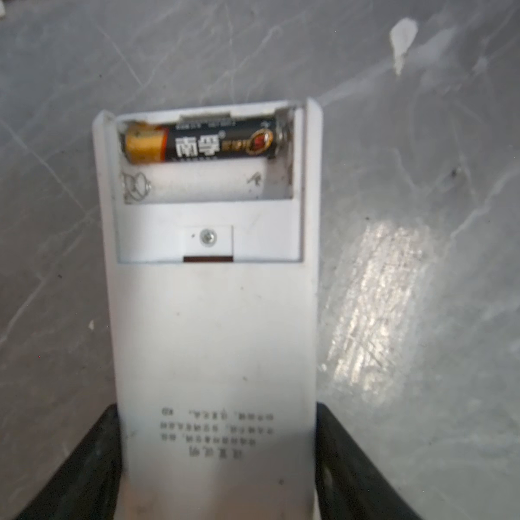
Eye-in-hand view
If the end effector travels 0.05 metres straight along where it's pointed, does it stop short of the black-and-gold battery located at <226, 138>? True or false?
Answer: False
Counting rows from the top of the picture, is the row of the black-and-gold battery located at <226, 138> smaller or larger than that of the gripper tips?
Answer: Smaller
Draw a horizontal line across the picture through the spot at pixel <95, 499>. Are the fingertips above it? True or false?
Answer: True
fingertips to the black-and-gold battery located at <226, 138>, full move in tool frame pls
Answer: Right 0.003 metres / up 0.079 metres / forward 0.022 metres
